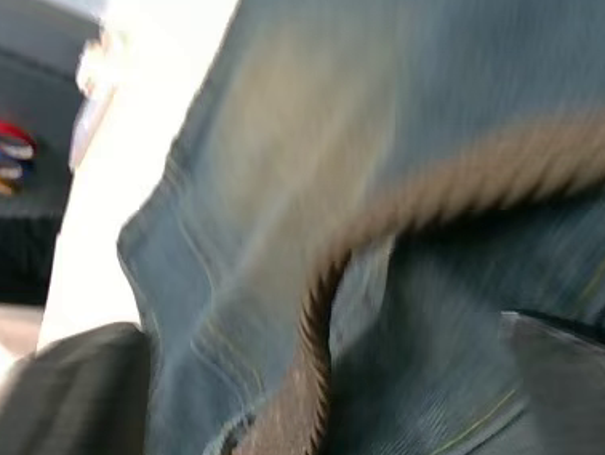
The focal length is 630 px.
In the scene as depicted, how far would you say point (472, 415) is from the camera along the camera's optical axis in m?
0.112

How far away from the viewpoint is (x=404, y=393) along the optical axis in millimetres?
125

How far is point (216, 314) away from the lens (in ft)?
0.803

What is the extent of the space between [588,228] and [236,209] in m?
0.185

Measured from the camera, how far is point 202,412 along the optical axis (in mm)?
236

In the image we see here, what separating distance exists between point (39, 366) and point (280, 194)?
0.527 ft

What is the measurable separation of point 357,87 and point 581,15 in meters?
0.100

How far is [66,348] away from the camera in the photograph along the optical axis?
3.26 inches

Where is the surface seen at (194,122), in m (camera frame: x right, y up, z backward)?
(-0.060, 0.057, -0.344)

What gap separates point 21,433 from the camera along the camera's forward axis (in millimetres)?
63

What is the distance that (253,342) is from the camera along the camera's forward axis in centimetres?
21.3

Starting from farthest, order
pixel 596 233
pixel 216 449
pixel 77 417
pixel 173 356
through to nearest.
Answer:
1. pixel 173 356
2. pixel 216 449
3. pixel 596 233
4. pixel 77 417

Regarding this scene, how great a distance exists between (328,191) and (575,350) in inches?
4.97

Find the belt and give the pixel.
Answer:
(423,207)

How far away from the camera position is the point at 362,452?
132 mm

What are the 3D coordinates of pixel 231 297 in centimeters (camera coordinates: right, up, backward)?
(-2.8, -2.7, -23.8)

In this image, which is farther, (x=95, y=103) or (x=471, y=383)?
(x=95, y=103)

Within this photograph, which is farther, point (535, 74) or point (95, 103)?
point (95, 103)
